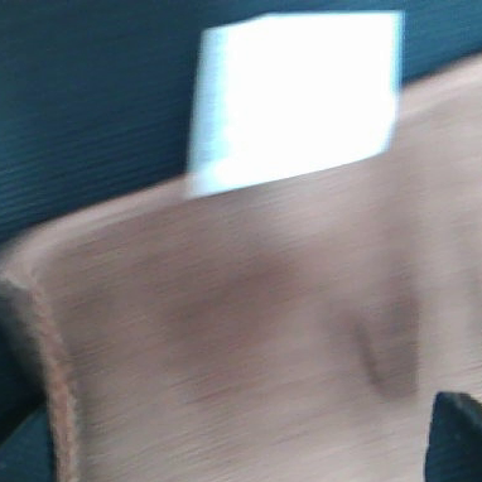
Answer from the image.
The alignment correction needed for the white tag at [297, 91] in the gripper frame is 0.4 inches right and 2.5 inches up.
